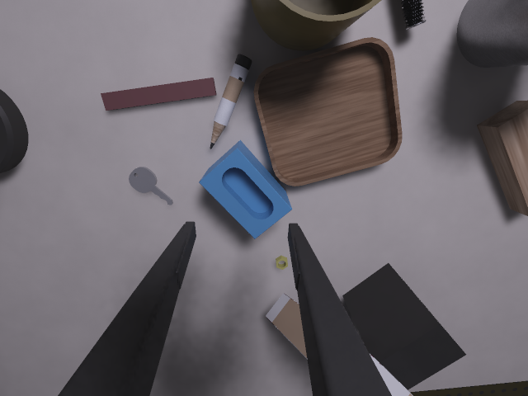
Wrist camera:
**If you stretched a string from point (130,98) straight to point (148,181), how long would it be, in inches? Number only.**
3.1

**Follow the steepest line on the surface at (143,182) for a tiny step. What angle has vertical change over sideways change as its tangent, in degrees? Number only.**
0

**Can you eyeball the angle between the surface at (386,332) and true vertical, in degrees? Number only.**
0

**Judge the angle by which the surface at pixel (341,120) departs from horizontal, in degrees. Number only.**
0

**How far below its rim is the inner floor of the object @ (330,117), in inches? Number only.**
0.5

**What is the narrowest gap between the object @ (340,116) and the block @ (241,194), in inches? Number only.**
0.2

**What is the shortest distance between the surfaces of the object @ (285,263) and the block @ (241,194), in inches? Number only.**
2.2

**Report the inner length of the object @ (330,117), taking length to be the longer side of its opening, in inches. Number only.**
4.6

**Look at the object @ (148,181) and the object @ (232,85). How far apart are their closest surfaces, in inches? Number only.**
2.5

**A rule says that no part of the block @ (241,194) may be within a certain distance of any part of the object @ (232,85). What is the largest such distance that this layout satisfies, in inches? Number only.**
0.5

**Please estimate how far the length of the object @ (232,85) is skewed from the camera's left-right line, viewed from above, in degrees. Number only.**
66

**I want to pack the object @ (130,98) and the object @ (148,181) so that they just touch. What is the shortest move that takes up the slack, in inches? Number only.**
2.2

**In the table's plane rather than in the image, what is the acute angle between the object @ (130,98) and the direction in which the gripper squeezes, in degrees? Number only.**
9

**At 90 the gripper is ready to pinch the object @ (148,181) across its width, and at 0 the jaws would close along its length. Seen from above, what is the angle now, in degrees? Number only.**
43

